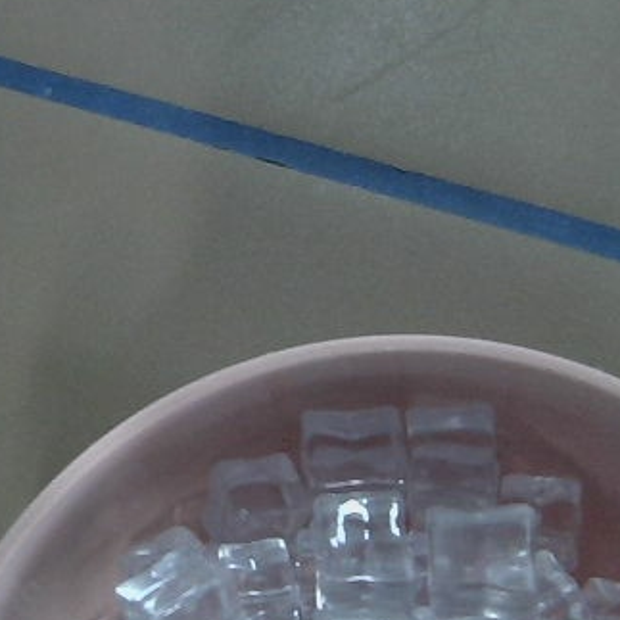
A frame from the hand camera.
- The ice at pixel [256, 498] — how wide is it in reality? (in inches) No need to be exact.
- 1 in
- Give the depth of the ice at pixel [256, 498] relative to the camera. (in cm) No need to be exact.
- 23 cm
